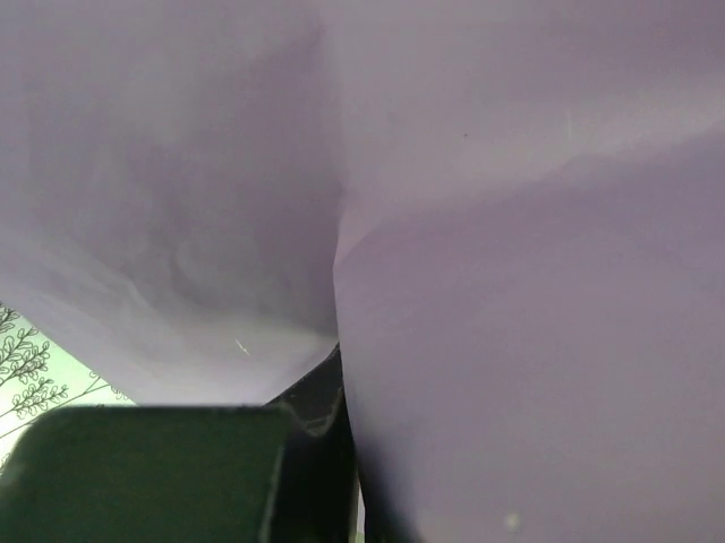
Question: distance pixel (x=249, y=516) and pixel (x=73, y=518)
(in cm)
Answer: 1.2 centimeters

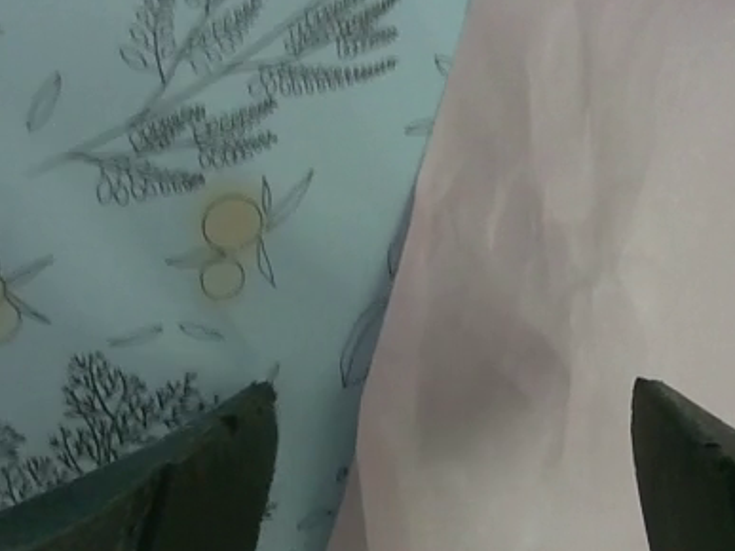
Question: distance pixel (x=559, y=352) and pixel (x=321, y=466)
(in cm)
Answer: 5.8 centimeters

